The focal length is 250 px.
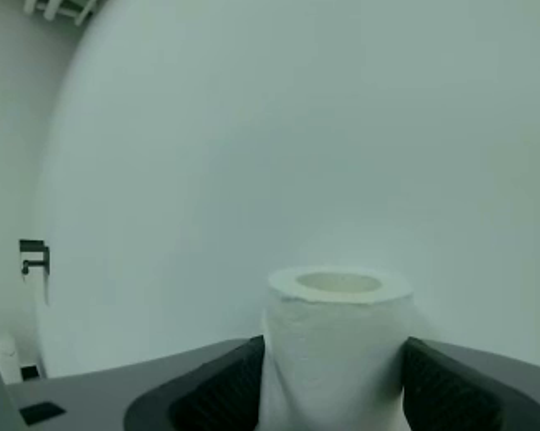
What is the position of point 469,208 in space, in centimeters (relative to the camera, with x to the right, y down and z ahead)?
(9.0, -0.4, 9.0)

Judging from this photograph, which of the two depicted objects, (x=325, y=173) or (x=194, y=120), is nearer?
(x=325, y=173)

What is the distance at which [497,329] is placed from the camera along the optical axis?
0.248ft

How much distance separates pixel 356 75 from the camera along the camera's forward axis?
0.136m

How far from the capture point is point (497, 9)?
0.268 ft

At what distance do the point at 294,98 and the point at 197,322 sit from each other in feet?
0.616

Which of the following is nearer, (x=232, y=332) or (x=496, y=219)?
(x=496, y=219)

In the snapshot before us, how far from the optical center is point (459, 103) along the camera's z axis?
3.81 inches

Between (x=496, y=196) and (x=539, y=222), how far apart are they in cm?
2.4

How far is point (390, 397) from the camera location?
0.082 metres

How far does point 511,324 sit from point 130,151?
39.9cm

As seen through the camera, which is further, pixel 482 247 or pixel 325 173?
pixel 325 173

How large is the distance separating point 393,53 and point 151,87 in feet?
1.008

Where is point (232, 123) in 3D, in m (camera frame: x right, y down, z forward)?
(-0.032, -0.074, 0.201)

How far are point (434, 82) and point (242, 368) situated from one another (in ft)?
0.528

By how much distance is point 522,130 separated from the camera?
0.076m

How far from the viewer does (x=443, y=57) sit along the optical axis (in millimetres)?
103

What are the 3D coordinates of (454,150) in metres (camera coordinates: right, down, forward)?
(0.087, -0.033, 0.097)

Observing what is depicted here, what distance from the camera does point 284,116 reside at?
0.168 metres

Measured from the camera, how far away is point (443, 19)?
0.341 feet

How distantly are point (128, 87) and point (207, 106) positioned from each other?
24.1 cm

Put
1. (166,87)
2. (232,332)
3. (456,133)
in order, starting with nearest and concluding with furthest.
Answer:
(456,133), (232,332), (166,87)

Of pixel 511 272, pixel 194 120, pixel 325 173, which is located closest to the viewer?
pixel 511 272
